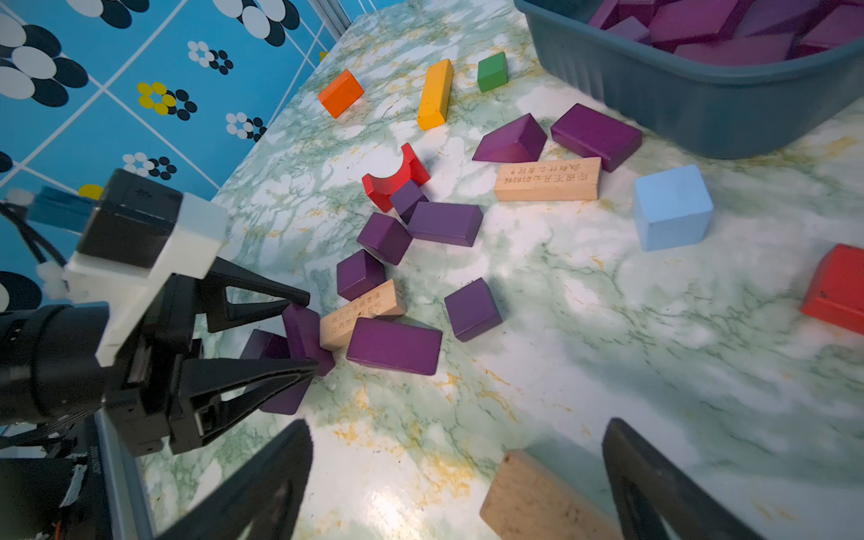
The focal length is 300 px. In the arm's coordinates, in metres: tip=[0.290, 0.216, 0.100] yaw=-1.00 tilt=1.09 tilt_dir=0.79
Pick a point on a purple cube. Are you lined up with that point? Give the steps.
Purple cube: at (472, 310)
Spot straight below the gripper: (502, 449)
Gap right in the picture: about -0.016 m
Gap up in the picture: about 0.077 m
Picture right, in the arm's axes = (cos(yaw), sin(yaw)) = (cos(-1.00), sin(-1.00)) = (0.540, -0.841)
Picture up, in the arm's axes = (-sin(yaw), cos(yaw)) = (0.841, 0.540)
Move = gap right * picture right + gap up * picture up = -0.016 * (0.540, -0.841) + 0.077 * (0.841, 0.540) = (0.056, 0.055) m
New position = tip + move = (0.290, 0.216) + (0.056, 0.055) = (0.346, 0.271) m
Distance to move = sqrt(0.056^2 + 0.055^2) = 0.078 m
Lined up (within 0.02 m)? 0.078 >= 0.02, so no
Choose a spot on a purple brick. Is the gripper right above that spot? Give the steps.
Purple brick: at (586, 132)
Spot straight below the gripper: (502, 449)
Gap right in the picture: about 0.080 m
Gap up in the picture: about 0.193 m
Picture right, in the arm's axes = (cos(yaw), sin(yaw)) = (cos(-1.00), sin(-1.00)) = (0.540, -0.841)
Picture up, in the arm's axes = (-sin(yaw), cos(yaw)) = (0.841, 0.540)
Move = gap right * picture right + gap up * picture up = 0.080 * (0.540, -0.841) + 0.193 * (0.841, 0.540) = (0.206, 0.037) m
New position = tip + move = (0.290, 0.216) + (0.206, 0.037) = (0.496, 0.253) m
Distance to move = sqrt(0.206^2 + 0.037^2) = 0.209 m
Lined up (within 0.02 m)? 0.209 >= 0.02, so no
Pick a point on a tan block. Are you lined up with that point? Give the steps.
Tan block: at (565, 178)
Spot straight below the gripper: (502, 449)
Gap right in the picture: about 0.058 m
Gap up in the picture: about 0.157 m
Picture right, in the arm's axes = (cos(yaw), sin(yaw)) = (cos(-1.00), sin(-1.00)) = (0.540, -0.841)
Picture up, in the arm's axes = (-sin(yaw), cos(yaw)) = (0.841, 0.540)
Move = gap right * picture right + gap up * picture up = 0.058 * (0.540, -0.841) + 0.157 * (0.841, 0.540) = (0.163, 0.036) m
New position = tip + move = (0.290, 0.216) + (0.163, 0.036) = (0.453, 0.252) m
Distance to move = sqrt(0.163^2 + 0.036^2) = 0.167 m
Lined up (within 0.02 m)? 0.167 >= 0.02, so no
